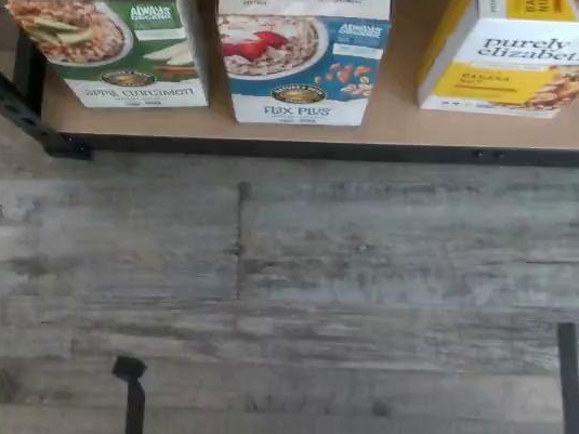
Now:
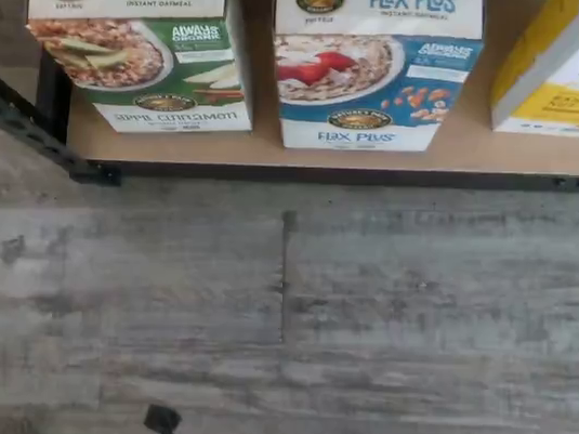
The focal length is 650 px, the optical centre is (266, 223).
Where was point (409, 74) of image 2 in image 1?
[335, 51]
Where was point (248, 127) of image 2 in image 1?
[204, 103]
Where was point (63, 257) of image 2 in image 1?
[38, 224]
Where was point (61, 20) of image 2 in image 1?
[35, 0]
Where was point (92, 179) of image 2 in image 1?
[66, 153]
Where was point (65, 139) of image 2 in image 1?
[39, 113]
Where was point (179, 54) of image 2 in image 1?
[138, 32]
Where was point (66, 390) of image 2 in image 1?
[41, 343]
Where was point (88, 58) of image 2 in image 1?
[58, 36]
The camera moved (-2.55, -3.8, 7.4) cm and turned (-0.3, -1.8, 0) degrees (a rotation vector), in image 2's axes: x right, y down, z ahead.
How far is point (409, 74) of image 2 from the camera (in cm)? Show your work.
Same point in image 1: (335, 51)
Lens distortion: small
With the camera's turn undone = (335, 51) rotated by (0.3, 1.8, 0) degrees = (356, 47)
Shift in x = 356 - 409 = -53 px
Pixels from centre = 356 - 266 = 90 px
Depth = (focal length * move right - pixels from centre * move ahead) / shift = (650 * (-2.55) - 90 * 7.4) / (-53) = (-1657.5 - 666) / (-53) = -2323.5 / (-53) = 43.8 cm
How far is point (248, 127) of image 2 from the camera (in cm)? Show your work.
Same point in image 1: (204, 103)
Lens distortion: small
With the camera's turn undone = (204, 103) rotated by (0.3, 1.8, 0) degrees = (225, 100)
Shift in y = 100 - 127 = -27 px
Pixels from centre = 100 - 223 = -123 px
Depth = (focal length * move down - pixels from centre * move ahead) / shift = (650 * (-3.8) - (-123) * 7.4) / (-27) = (-2470 - (-910.2)) / (-27) = -1559.8 / (-27) = 57.8 cm
